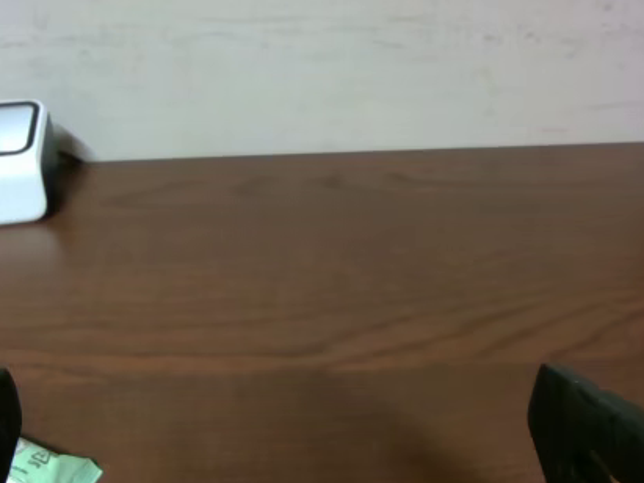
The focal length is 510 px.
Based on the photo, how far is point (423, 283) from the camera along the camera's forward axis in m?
0.40

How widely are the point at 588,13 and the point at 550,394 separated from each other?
0.58 metres

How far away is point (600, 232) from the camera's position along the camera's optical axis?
0.47m

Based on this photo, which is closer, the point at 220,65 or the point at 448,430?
the point at 448,430

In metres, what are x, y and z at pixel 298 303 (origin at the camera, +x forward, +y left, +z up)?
(0.377, 0.018, -0.045)

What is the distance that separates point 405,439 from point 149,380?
15.6cm

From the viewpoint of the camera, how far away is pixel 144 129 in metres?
0.56

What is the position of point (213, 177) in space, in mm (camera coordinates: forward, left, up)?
(549, 120, 70)

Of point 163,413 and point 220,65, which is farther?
point 220,65

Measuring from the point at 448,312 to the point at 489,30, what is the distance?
33.8cm

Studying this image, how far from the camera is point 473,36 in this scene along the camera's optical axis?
55.4cm

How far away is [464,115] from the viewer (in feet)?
1.97

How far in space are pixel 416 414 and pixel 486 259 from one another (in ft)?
0.58

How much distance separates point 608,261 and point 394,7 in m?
0.32

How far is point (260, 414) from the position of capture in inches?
11.55

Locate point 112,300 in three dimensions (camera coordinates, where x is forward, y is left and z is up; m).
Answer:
(0.373, 0.160, -0.045)

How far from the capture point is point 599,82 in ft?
1.96

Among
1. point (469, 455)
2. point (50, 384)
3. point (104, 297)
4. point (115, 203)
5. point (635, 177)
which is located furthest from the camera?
point (635, 177)

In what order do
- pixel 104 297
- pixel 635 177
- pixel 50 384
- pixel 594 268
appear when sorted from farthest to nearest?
pixel 635 177
pixel 594 268
pixel 104 297
pixel 50 384

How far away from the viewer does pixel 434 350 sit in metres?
0.34

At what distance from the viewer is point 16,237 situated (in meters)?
0.44

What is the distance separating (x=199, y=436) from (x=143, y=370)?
0.212ft

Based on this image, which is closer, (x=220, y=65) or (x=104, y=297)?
(x=104, y=297)
